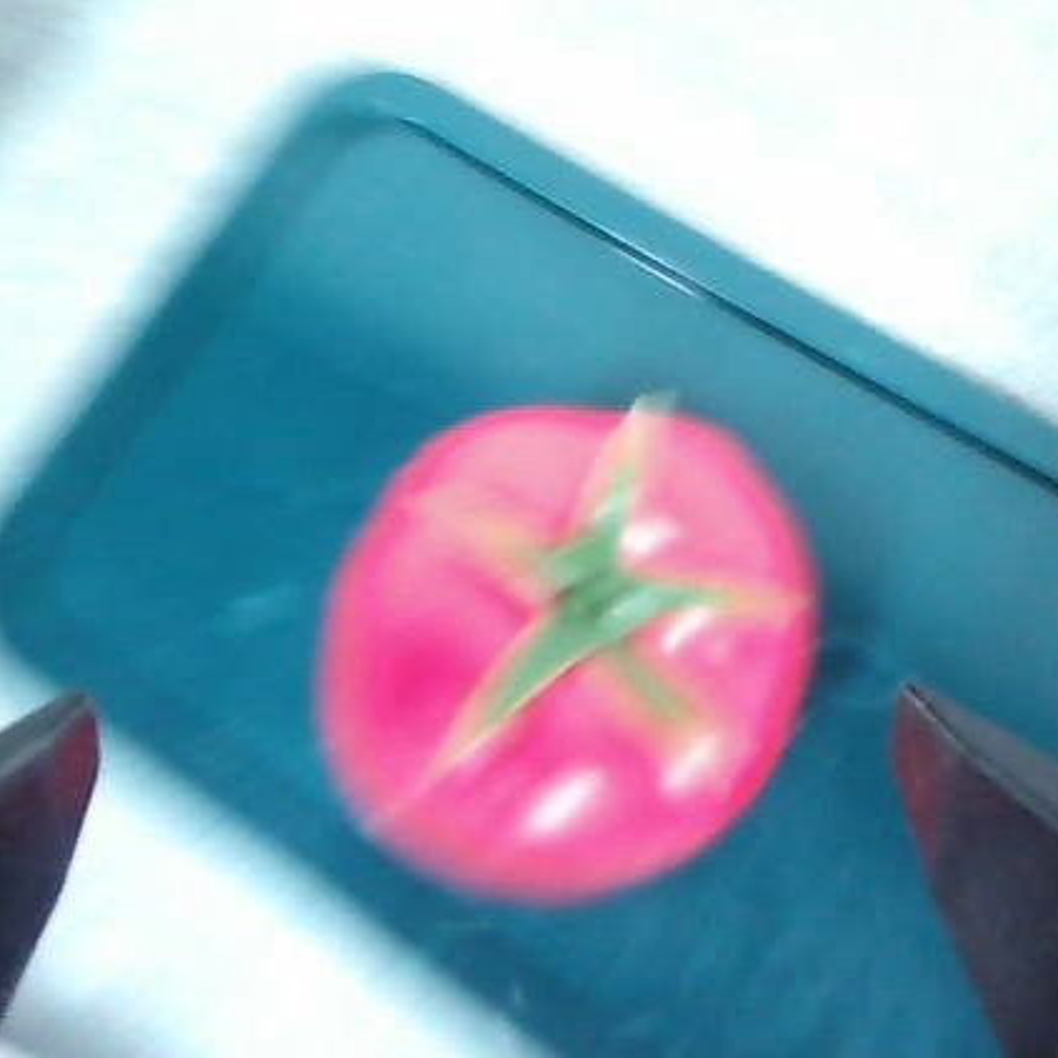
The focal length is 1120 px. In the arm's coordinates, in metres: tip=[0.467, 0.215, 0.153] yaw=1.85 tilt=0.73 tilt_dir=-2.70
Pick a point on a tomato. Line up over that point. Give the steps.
Tomato: at (566, 651)
Going straight down, the gripper lands at: (543, 760)
Gap right in the picture ≈ 0.004 m
Gap up in the picture ≈ 0.015 m
Picture right, in the arm's axes = (cos(yaw), sin(yaw)) = (cos(1.85), sin(1.85)) = (-0.276, 0.961)
Picture up, in the arm's axes = (-sin(yaw), cos(yaw)) = (-0.961, -0.276)
Move = gap right · picture right + gap up · picture up = 0.004 · (-0.276, 0.961) + 0.015 · (-0.961, -0.276) = (-0.016, 0.000) m
Goal = tip + move = (0.467, 0.215) + (-0.016, 0.000) = (0.451, 0.215) m
Distance to move = √((-0.016)² + 0.000²) = 0.016 m
Lined up already (within 0.02 m)? 0.016 < 0.02, so yes
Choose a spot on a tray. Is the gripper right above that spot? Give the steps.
Tray: at (176, 483)
Going straight down, the gripper lands at: (543, 760)
Gap right in the picture ≈ -0.087 m
Gap up in the picture ≈ 0.064 m
Picture right, in the arm's axes = (cos(yaw), sin(yaw)) = (cos(1.85), sin(1.85)) = (-0.276, 0.961)
Picture up, in the arm's axes = (-sin(yaw), cos(yaw)) = (-0.961, -0.276)
Move = gap right · picture right + gap up · picture up = -0.087 · (-0.276, 0.961) + 0.064 · (-0.961, -0.276) = (-0.037, -0.101) m
Goal = tip + move = (0.467, 0.215) + (-0.037, -0.101) = (0.430, 0.114) m
Distance to move = √((-0.037)² + (-0.101)²) = 0.108 m
Lined up (within 0.02 m)? 0.108 ≥ 0.02, so no
